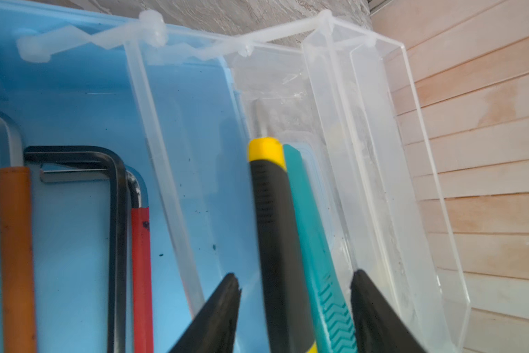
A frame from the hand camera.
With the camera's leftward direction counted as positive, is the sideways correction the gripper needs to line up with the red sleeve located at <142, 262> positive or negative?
positive
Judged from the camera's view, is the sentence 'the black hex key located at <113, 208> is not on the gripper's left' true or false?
false
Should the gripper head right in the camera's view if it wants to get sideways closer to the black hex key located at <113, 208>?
no
